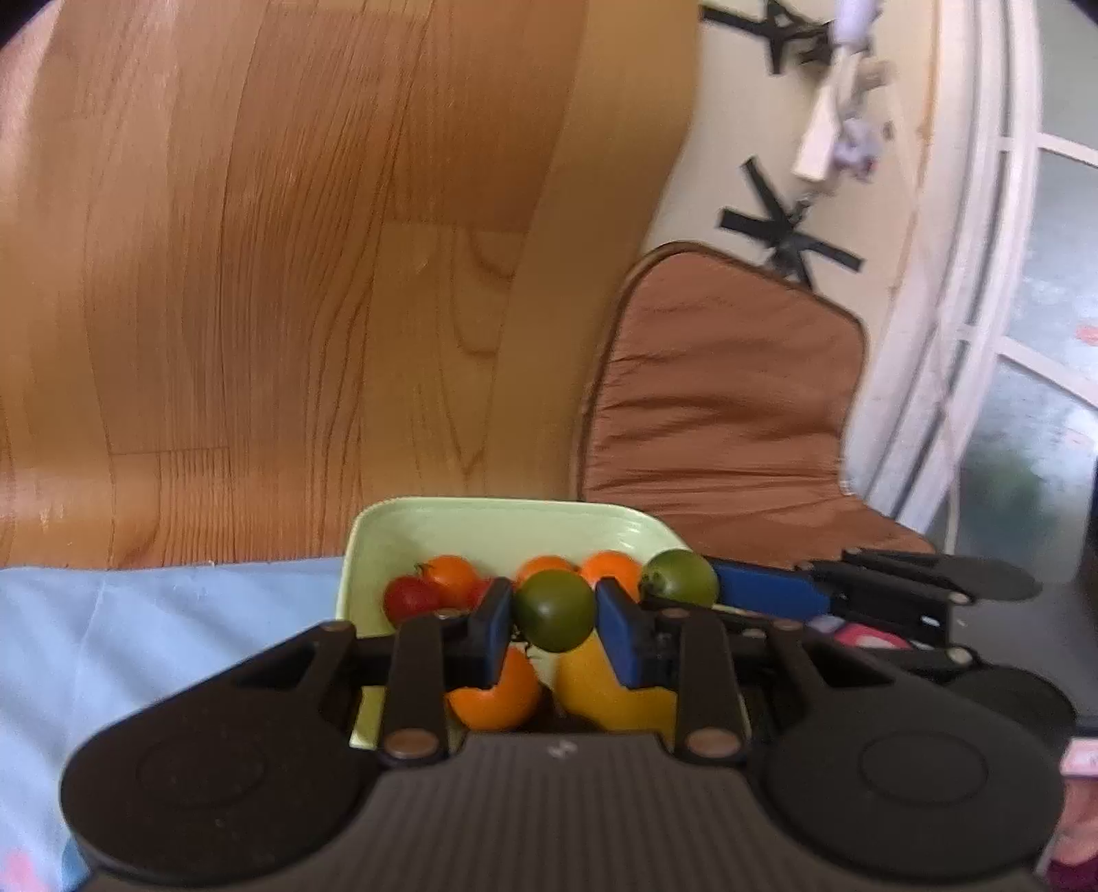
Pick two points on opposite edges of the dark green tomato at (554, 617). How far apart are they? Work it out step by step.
Actual size: about 2.6 cm
Endpoints: (554, 569), (554, 652)
Size in the image = 652 - 569 = 83 px
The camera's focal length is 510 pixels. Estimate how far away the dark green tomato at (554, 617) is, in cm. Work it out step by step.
Distance from the camera = focal length * actual size / size in the image = 510 * 2.6 / 83 = 16.0 cm
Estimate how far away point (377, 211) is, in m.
0.245
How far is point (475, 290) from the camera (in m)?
0.305
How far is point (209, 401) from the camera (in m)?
0.259
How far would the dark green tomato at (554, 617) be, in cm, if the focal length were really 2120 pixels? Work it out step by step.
Distance from the camera = focal length * actual size / size in the image = 2120 * 2.6 / 83 = 66.4 cm
